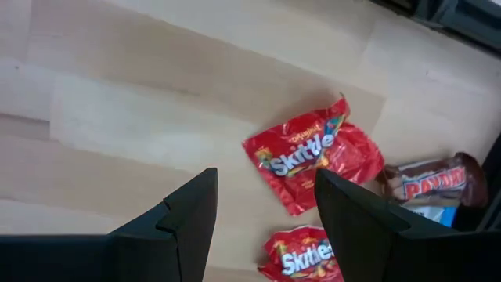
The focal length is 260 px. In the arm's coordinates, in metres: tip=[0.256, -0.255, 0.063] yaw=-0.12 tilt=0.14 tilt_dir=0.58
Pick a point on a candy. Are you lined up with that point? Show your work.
Candy: pixel (317, 160)
Where the gripper would land: (254, 140)
Offset right in the image ~ 0.043 m
Offset up in the image ~ -0.013 m
Image right, in the arm's axes = (cos(yaw), sin(yaw)) = (cos(-0.12), sin(-0.12)) = (0.993, -0.120)
Image up, in the arm's axes = (-sin(yaw), cos(yaw)) = (0.120, 0.993)
Move = offset right * image right + offset up * image up = 0.043 * (0.993, -0.120) + (-0.013) * (0.120, 0.993) = (0.041, -0.018) m
New position = tip + move = (0.256, -0.255) + (0.041, -0.018) = (0.297, -0.273) m
Distance to move = sqrt(0.041**2 + (-0.018)**2) = 0.045 m
Lined up (within 0.02 m)? 0.045 >= 0.02, so no
